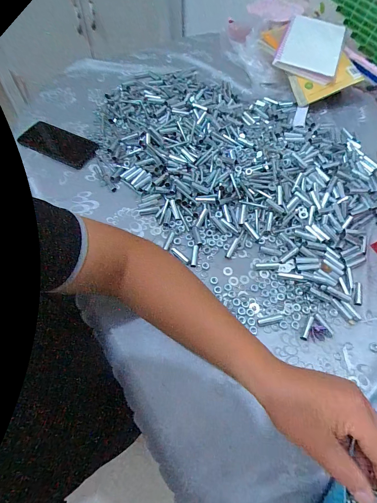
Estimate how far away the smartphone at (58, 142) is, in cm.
58.9
